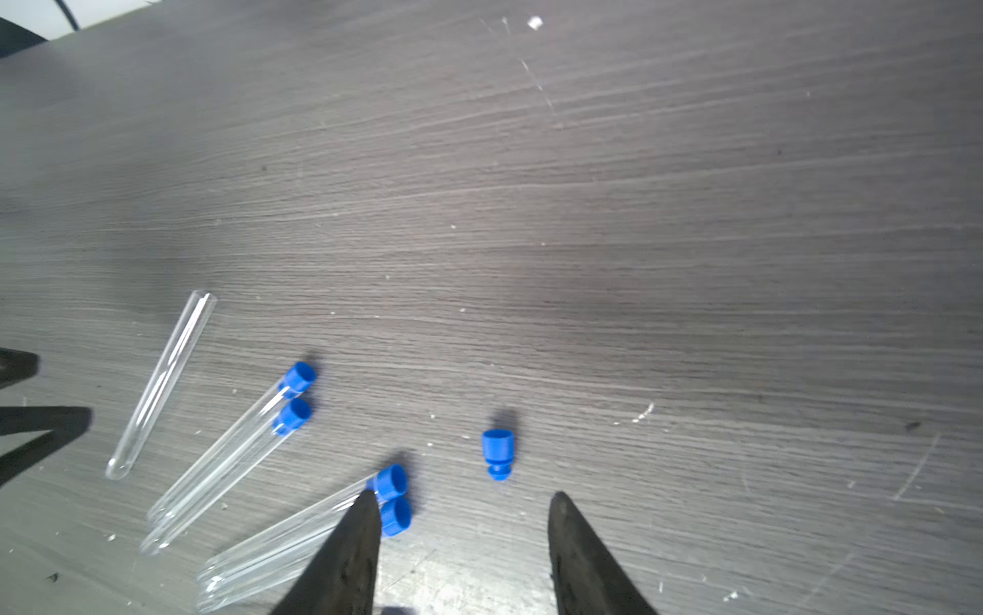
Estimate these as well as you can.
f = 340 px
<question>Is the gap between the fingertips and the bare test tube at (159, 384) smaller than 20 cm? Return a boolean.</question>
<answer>False</answer>
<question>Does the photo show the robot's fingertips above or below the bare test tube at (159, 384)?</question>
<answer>Below</answer>
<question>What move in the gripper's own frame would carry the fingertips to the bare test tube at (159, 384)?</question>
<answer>Left: 25.7 cm, down: 8.6 cm and forward: 16.0 cm</answer>
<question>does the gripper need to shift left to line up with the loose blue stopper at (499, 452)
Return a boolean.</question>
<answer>False</answer>
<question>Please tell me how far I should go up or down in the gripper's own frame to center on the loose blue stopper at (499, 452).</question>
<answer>Down: 4.6 cm</answer>
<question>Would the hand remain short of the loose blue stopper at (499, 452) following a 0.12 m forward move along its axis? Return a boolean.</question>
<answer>False</answer>
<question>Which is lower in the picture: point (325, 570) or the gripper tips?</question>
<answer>Point (325, 570)</answer>
